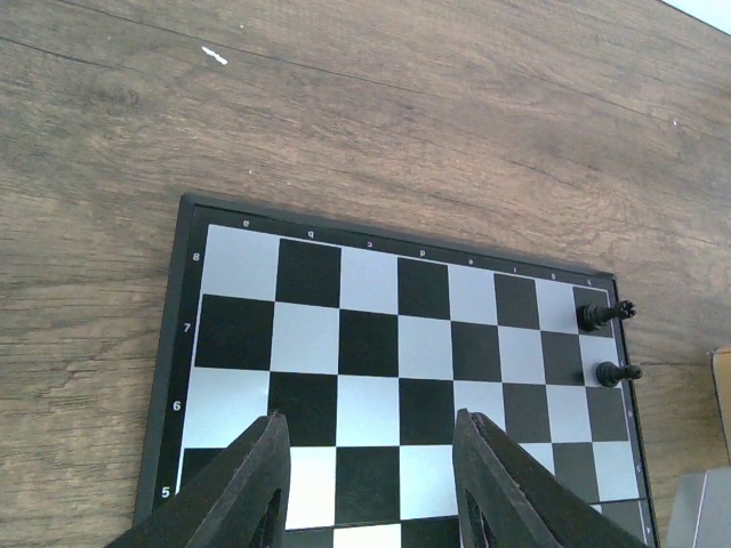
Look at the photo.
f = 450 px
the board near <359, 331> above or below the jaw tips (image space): above
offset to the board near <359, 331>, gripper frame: left 0.6 cm, down 4.4 cm and forward 11.6 cm
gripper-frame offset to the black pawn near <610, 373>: right 14.5 cm, down 9.5 cm and forward 14.9 cm
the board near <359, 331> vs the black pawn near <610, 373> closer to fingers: the board
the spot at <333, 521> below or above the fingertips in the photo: below
